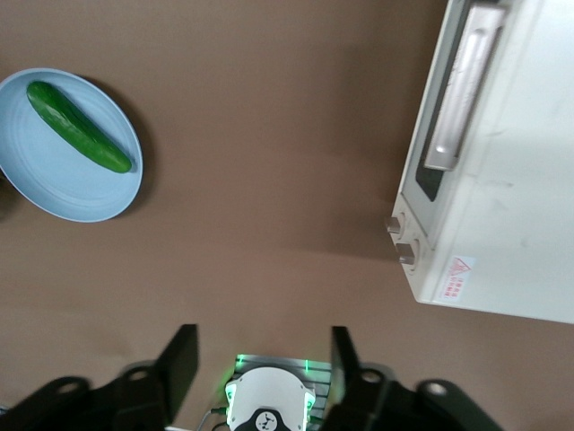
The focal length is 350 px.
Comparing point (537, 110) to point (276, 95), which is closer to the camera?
point (537, 110)

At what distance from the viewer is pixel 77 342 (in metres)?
0.703

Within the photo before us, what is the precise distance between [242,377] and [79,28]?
0.649m

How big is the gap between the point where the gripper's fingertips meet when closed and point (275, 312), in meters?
0.504

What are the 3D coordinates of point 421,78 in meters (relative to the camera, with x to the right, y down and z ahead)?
(0.174, -0.183, 0.458)

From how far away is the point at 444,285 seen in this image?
1.155ft

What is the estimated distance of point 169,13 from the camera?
1.448 ft

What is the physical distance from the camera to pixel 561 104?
0.271 meters

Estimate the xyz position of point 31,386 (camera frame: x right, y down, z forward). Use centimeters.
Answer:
(-58.2, 38.3, 77.0)

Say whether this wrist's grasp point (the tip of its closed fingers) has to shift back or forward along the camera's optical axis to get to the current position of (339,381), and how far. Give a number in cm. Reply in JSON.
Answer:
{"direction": "back", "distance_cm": 3.7}

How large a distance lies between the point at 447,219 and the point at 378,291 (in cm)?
31.7

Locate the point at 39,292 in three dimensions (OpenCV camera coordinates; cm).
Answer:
(-48.0, 14.5, 65.2)

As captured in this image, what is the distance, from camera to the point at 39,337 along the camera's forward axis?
0.703 m

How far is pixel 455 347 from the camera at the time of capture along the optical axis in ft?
2.159

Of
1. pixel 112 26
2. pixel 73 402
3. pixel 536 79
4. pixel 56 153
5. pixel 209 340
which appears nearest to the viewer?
pixel 73 402

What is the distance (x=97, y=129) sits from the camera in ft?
1.616

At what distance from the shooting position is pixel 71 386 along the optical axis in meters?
0.097

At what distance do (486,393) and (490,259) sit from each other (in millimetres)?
535

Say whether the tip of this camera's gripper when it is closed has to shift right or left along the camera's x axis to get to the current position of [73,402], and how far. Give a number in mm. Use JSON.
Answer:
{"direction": "left", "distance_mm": 50}

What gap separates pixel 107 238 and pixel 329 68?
0.457m

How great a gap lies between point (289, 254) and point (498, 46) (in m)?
0.411

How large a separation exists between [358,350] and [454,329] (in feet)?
0.602

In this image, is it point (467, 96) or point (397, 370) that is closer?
point (467, 96)

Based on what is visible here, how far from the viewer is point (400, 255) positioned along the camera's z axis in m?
0.389

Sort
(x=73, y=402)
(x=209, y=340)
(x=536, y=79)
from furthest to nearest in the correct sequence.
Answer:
(x=209, y=340)
(x=536, y=79)
(x=73, y=402)

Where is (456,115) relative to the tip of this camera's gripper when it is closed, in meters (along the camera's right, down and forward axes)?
(0.151, -0.140, 0.140)

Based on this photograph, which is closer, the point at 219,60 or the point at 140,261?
the point at 219,60
